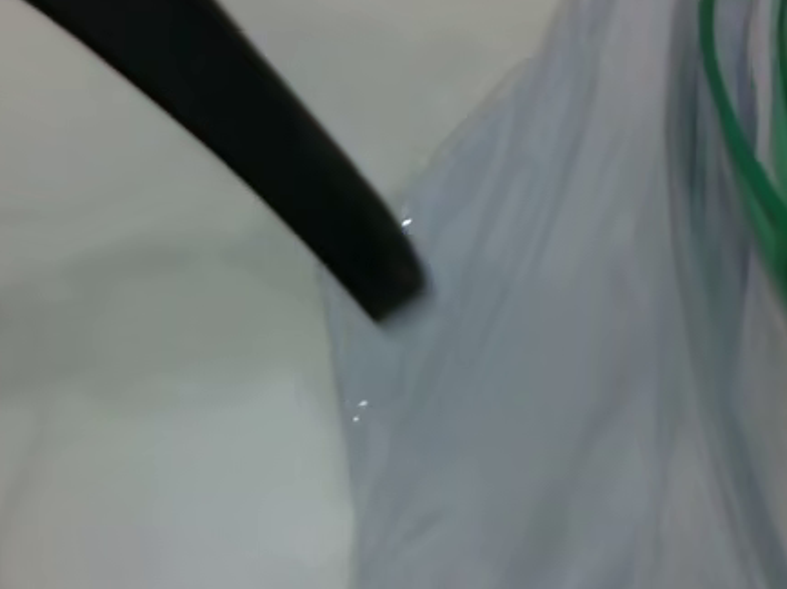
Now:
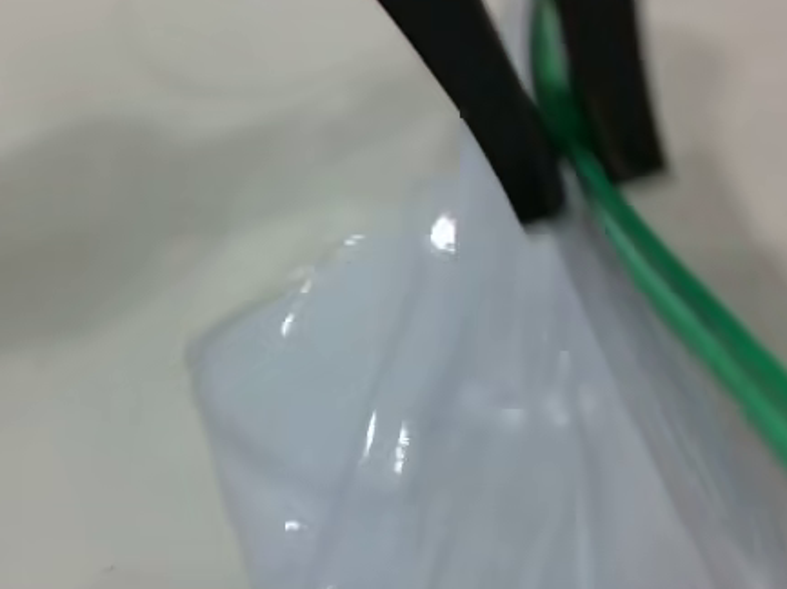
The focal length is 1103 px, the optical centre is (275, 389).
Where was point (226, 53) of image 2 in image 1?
[23, 217]
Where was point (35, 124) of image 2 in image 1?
out of view
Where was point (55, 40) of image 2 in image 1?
out of view
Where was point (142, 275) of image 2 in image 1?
out of view
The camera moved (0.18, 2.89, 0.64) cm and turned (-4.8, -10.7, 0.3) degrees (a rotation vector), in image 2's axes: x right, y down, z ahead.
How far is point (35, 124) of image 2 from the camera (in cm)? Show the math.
In image 1: out of view, so can't triangulate
Depth ~ 50.8 cm
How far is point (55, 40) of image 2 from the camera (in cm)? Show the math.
In image 1: out of view, so can't triangulate
Depth ~ 53.0 cm
